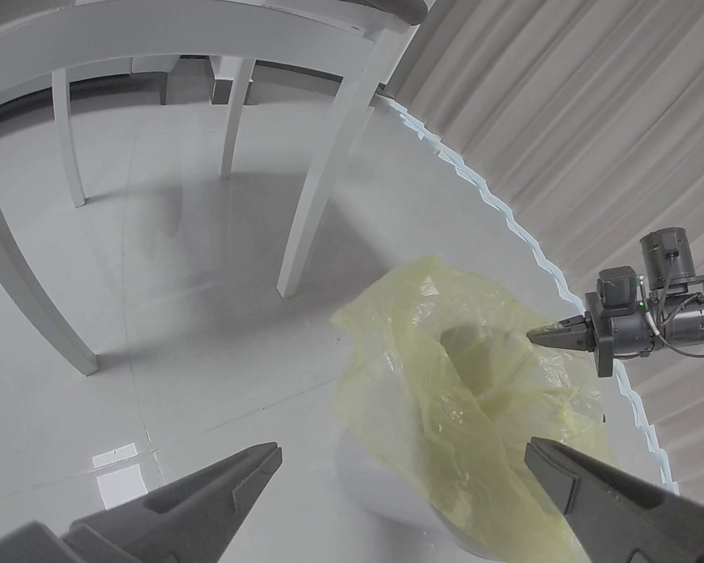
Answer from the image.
(1) Which is closer to where the photo was taken from, point [598, 114] or point [314, 284]?
Solution: point [314, 284]
(2) Figure out whether point [465, 217] or point [299, 489] is nearer the camera.
Solution: point [299, 489]
(3) What depth would a depth sensor at the camera report for point [568, 216], in mm?
Solution: 1002 millimetres
(4) How far away from the viewer does point [539, 296] sit, in mm?
Solution: 876 millimetres
(5) Point [191, 292] — depth, in mm?
Solution: 417 millimetres
